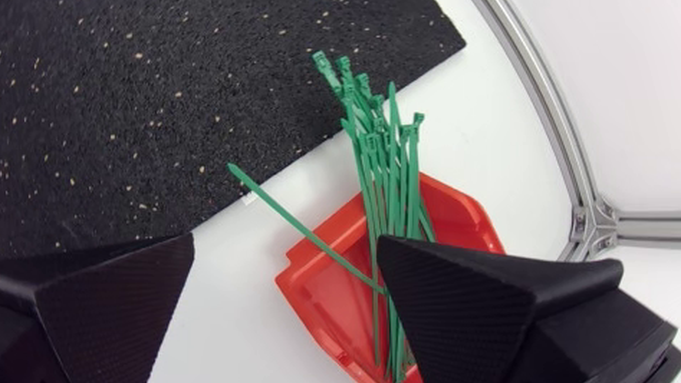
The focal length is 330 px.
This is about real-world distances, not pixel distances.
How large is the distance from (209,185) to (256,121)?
72 mm

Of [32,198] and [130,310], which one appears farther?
[32,198]

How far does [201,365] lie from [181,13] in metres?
0.353

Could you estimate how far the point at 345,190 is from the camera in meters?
0.318

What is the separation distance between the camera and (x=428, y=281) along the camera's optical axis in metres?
0.081

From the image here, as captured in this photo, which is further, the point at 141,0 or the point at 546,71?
the point at 546,71

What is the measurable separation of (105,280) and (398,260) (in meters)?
0.079

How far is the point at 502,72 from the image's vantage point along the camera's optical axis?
0.392 meters

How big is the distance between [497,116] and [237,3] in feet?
1.115

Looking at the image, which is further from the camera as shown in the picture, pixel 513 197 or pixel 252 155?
pixel 513 197

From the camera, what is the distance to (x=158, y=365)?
260 millimetres

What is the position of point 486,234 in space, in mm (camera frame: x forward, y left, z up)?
(228, -110, -34)

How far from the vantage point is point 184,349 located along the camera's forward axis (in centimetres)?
27.0

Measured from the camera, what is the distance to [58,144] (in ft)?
0.717

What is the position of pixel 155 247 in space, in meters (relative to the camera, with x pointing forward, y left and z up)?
(0.075, 0.047, -0.016)

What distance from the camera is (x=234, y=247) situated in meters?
0.286

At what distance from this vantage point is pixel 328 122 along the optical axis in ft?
0.985
